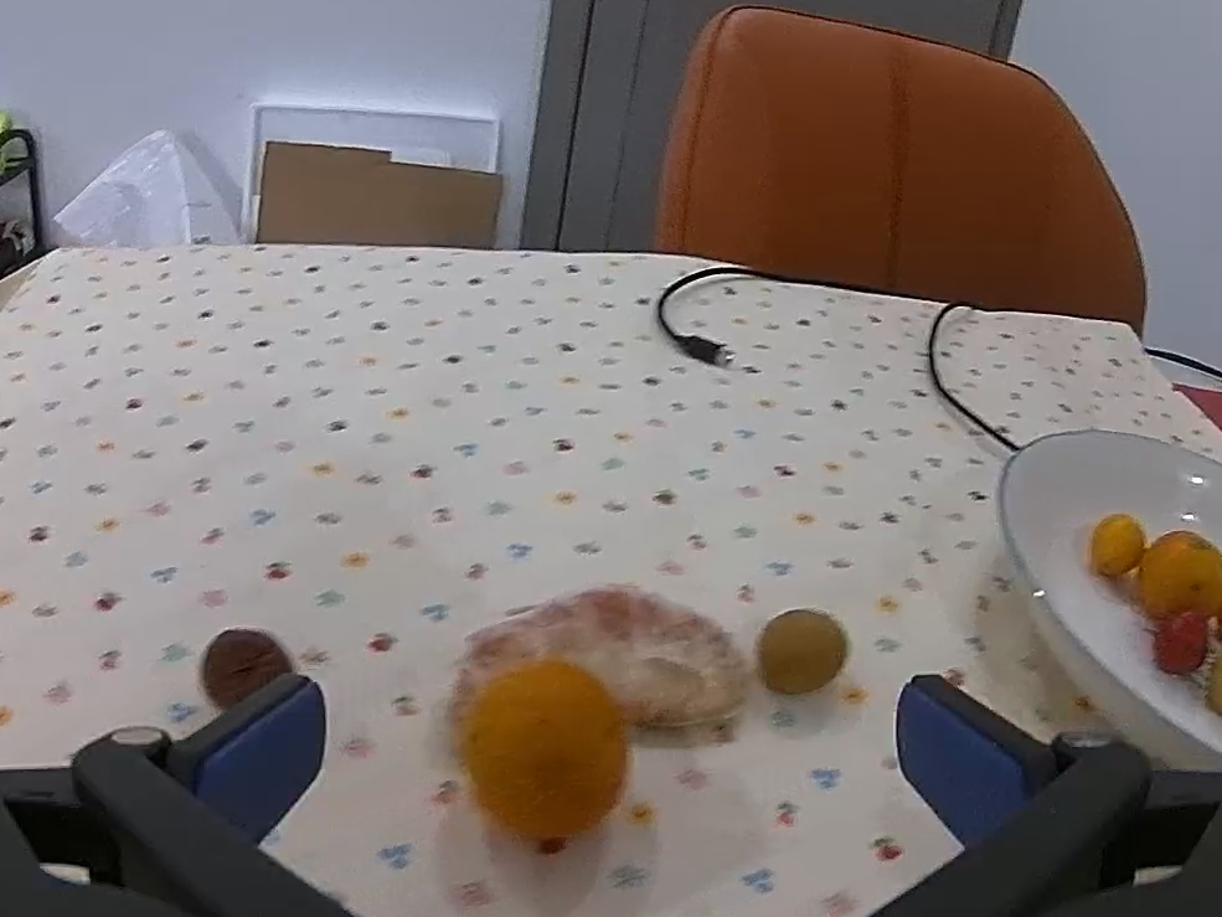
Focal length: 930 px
> To put the small green-brown fruit @ (799, 650) at the image centre by sliding the object itself, should it move right or left?
Left.
> Looking at a transparency of this image from its reverse side, is the white plate @ (1058, 506) to the left or right?
Left.
